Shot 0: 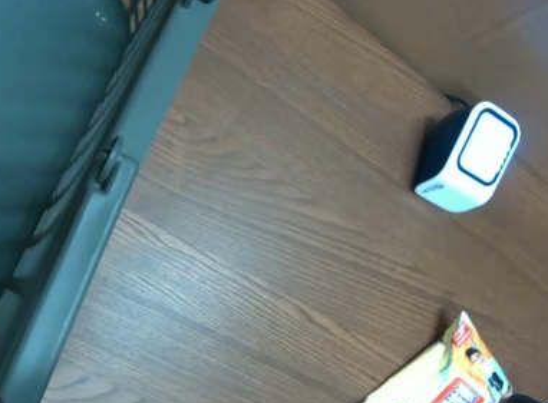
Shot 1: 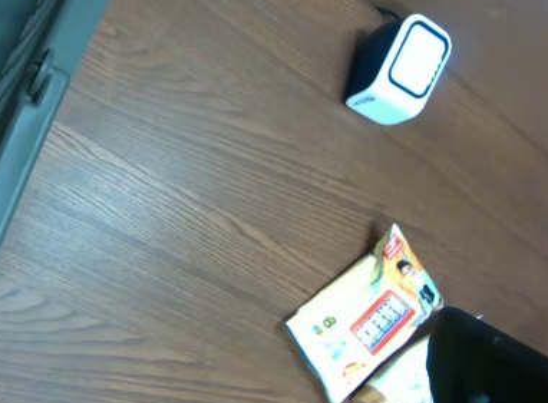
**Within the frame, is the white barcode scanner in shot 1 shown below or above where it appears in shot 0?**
above

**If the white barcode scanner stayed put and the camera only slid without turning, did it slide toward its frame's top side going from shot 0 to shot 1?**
no

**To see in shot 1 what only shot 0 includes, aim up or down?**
up

